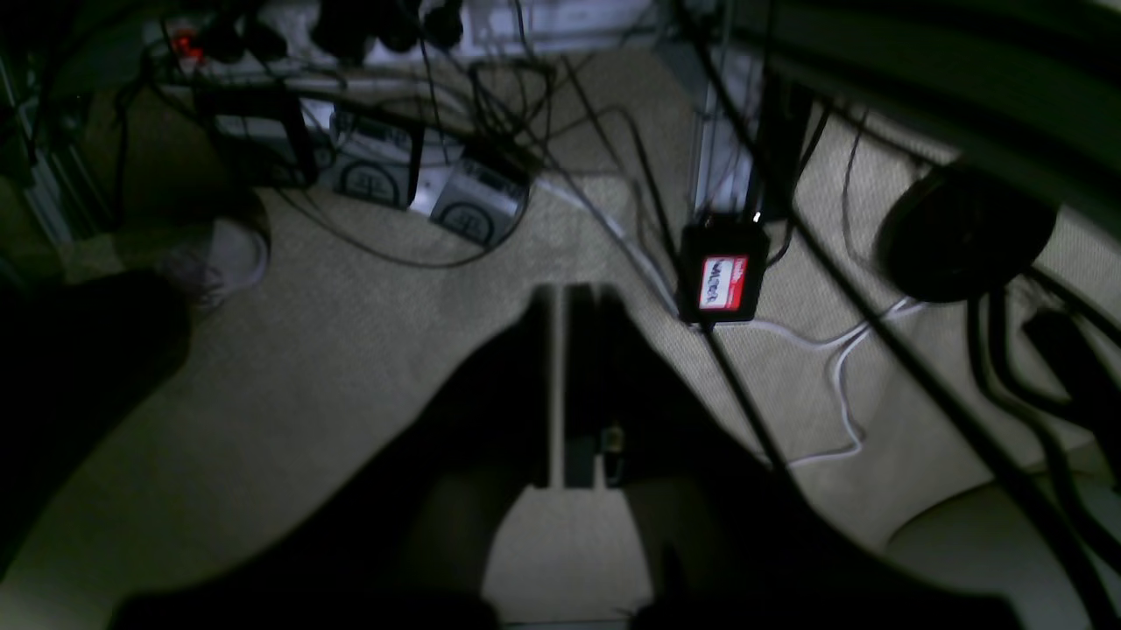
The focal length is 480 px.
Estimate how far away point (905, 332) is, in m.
0.766
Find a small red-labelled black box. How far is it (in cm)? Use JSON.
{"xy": [725, 248], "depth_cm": 58.6}
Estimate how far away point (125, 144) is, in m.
0.592
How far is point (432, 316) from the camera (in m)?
0.737
